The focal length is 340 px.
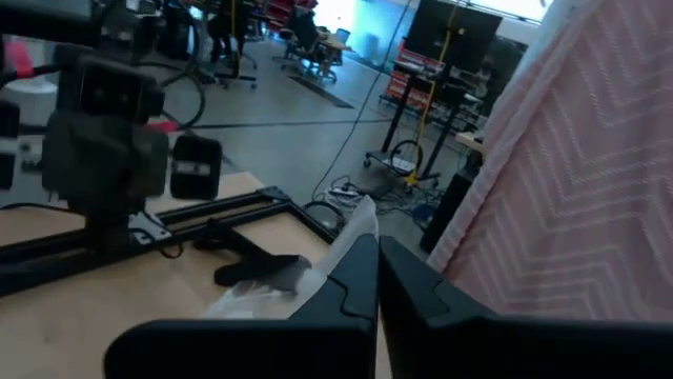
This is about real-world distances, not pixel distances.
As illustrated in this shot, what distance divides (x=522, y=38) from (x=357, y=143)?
6.567 feet

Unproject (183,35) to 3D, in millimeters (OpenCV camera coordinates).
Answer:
(-2008, -2004, 4369)

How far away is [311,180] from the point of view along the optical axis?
2705mm

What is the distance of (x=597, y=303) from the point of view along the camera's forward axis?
1.00 metres

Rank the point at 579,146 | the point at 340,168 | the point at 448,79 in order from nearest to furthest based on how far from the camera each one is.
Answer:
the point at 579,146 → the point at 448,79 → the point at 340,168

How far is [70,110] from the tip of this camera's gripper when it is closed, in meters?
0.35

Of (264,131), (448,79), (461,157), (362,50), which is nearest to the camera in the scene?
(448,79)

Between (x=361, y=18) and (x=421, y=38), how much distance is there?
3.05 m

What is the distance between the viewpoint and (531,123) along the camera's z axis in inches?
40.03

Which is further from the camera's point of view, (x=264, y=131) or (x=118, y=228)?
(x=264, y=131)

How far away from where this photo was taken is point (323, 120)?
13.763ft

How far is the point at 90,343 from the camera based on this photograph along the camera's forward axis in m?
0.40

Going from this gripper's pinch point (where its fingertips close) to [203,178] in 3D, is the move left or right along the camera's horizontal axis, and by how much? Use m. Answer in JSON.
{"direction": "left", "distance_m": 0.147}

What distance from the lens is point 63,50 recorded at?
0.33 meters

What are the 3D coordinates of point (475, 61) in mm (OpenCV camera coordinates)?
(1031, -980, 2576)

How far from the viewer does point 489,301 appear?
1.16 meters

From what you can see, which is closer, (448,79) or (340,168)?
(448,79)

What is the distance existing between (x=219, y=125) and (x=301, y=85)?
8.490 feet

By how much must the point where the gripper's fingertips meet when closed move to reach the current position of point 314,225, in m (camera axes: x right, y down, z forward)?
(-0.065, 0.058, 0.652)

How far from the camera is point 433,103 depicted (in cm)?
281.6

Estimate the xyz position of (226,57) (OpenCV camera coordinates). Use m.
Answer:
(-1.447, -1.712, 4.364)

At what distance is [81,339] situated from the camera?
1.324 feet

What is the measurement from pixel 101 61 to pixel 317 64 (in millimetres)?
5718

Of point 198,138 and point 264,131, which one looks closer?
point 198,138

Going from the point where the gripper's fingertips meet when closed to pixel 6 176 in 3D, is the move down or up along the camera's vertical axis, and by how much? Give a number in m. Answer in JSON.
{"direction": "up", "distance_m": 0.029}

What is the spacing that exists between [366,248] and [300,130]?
366.6 cm

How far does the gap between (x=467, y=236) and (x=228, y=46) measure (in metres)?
4.12
